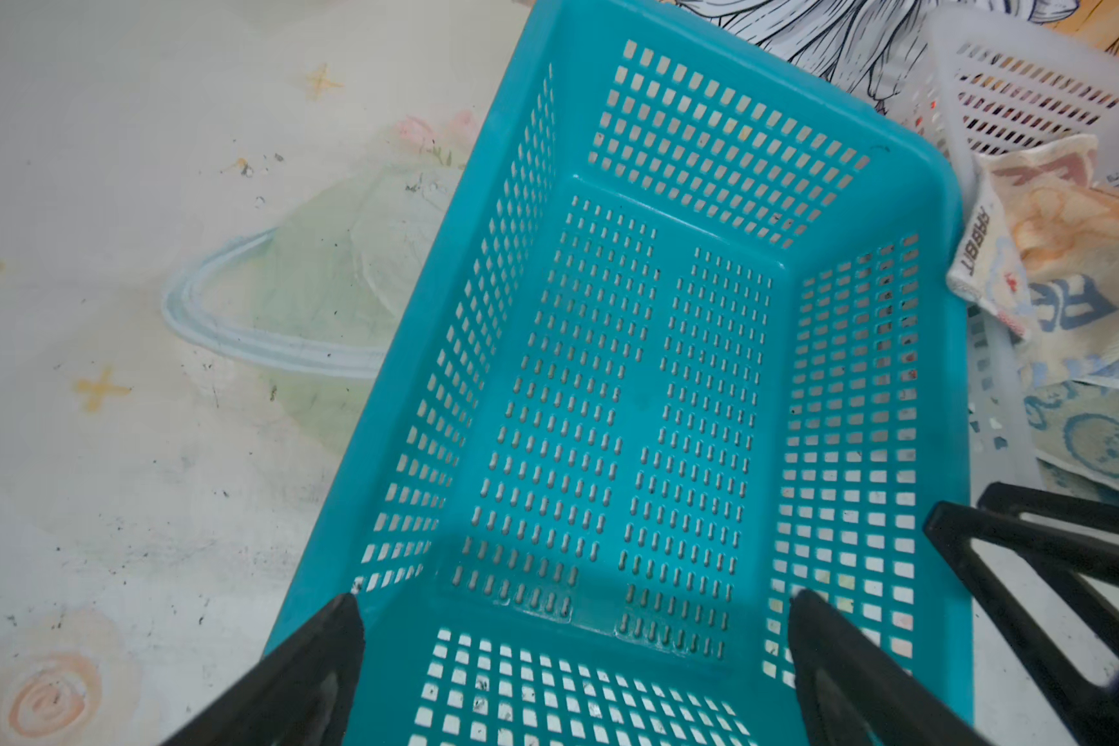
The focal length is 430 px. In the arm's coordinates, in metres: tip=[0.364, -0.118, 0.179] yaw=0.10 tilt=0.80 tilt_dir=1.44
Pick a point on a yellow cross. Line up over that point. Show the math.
Yellow cross: at (101, 388)
Going straight down, the gripper lands at: (508, 560)
Offset right in the picture ≈ -0.212 m
Offset up in the picture ≈ 0.082 m
Picture right, in the arm's axes = (cos(yaw), sin(yaw)) = (cos(0.10), sin(0.10)) = (0.995, 0.100)
Picture up, in the arm's axes = (-sin(yaw), cos(yaw)) = (-0.100, 0.995)
Move = offset right * picture right + offset up * picture up = -0.212 * (0.995, 0.100) + 0.082 * (-0.100, 0.995) = (-0.219, 0.060) m
Goal = tip + move = (0.364, -0.118) + (-0.219, 0.060) = (0.145, -0.058) m
Distance to move = sqrt((-0.219)^2 + 0.060^2) = 0.227 m
Lined up before moving (within 0.02 m)? 0.227 >= 0.02, so no
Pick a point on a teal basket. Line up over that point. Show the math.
Teal basket: at (659, 433)
Going straight down, the gripper lands at: (508, 560)
Offset right in the picture ≈ 0.096 m
Offset up in the picture ≈ 0.071 m
Picture right, in the arm's axes = (cos(yaw), sin(yaw)) = (cos(0.10), sin(0.10)) = (0.995, 0.100)
Picture up, in the arm's axes = (-sin(yaw), cos(yaw)) = (-0.100, 0.995)
Move = offset right * picture right + offset up * picture up = 0.096 * (0.995, 0.100) + 0.071 * (-0.100, 0.995) = (0.088, 0.080) m
Goal = tip + move = (0.364, -0.118) + (0.088, 0.080) = (0.452, -0.038) m
Distance to move = sqrt(0.088^2 + 0.080^2) = 0.119 m
Lined up before moving (within 0.02 m)? 0.119 >= 0.02, so no
